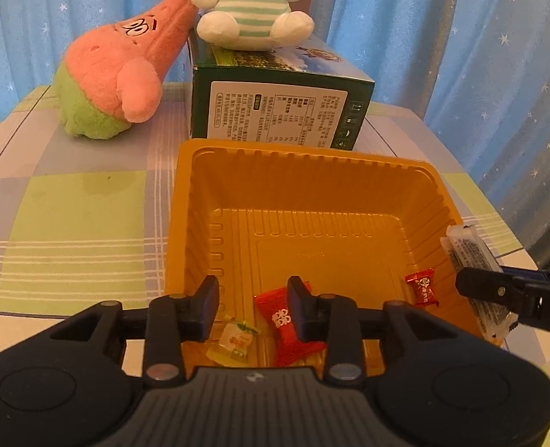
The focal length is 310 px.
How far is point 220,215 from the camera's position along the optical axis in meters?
0.30

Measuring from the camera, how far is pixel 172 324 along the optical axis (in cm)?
8.0

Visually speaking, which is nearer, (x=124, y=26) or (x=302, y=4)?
(x=124, y=26)

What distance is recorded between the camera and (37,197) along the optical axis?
0.878ft

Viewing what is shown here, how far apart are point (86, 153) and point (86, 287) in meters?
0.19

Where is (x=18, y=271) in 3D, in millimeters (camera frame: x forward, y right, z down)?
(211, -232, 48)

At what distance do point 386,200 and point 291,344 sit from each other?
0.654 feet

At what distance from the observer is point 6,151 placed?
0.966 ft

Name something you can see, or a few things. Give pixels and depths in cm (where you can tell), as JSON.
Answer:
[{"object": "red candy", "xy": [290, 329]}, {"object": "checked table", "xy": [75, 210], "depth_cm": 27.0}, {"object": "orange tray", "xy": [305, 177], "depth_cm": 29.9}, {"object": "small yellow candy", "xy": [236, 340], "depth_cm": 21.6}]

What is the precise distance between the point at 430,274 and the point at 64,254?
355 mm

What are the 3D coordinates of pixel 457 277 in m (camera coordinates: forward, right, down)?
(0.179, 0.121, 0.037)

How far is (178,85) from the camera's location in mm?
481

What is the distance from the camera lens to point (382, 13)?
539 mm

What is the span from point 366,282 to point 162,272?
18.8 centimetres

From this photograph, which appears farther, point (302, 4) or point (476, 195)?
point (476, 195)

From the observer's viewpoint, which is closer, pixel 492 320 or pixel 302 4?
pixel 492 320

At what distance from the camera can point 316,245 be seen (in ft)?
1.00

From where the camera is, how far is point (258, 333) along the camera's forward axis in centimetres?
23.3
